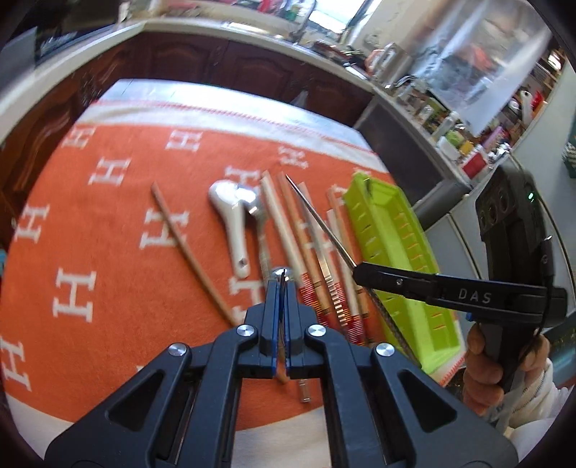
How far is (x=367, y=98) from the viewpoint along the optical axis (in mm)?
945

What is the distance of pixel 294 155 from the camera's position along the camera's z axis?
1.176ft

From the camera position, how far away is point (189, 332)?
0.507ft

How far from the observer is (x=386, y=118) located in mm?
864

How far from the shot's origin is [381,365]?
0.185ft

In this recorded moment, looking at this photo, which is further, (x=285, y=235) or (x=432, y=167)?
(x=432, y=167)

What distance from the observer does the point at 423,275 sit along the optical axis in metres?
0.115

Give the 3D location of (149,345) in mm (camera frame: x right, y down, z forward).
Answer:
(-104, 94, 133)

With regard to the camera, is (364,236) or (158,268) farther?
(364,236)

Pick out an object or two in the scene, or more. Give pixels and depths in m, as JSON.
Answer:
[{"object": "orange cloth", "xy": [108, 230], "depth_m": 0.166}, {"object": "brown chopstick", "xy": [187, 253], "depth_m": 0.191}, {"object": "white ceramic spoon", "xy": [234, 223], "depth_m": 0.219}]

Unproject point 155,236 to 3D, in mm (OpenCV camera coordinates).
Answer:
(-121, 10, 187)

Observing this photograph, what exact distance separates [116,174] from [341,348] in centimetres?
27.2

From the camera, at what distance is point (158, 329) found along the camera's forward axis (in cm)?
14.4

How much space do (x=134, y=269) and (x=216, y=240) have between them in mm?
88

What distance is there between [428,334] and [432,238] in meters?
0.562

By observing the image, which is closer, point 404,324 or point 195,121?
point 404,324

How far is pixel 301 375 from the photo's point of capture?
0.066 metres

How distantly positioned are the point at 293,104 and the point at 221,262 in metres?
0.930
